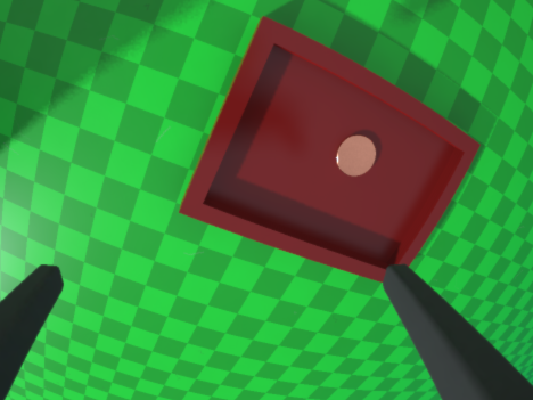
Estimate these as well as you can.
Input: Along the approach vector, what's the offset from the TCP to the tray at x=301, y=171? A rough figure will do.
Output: 0.07 m
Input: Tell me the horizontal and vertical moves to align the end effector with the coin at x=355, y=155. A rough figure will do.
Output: 0.06 m right, 0.02 m up
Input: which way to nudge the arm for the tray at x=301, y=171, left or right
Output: Right
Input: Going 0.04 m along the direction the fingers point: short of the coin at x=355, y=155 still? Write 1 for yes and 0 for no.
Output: 1
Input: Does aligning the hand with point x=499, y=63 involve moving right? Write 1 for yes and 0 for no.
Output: 1
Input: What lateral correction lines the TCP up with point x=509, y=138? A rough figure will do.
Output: 0.16 m right
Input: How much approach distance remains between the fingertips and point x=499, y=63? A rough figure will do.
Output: 0.07 m
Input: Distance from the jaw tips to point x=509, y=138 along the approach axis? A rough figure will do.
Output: 0.07 m
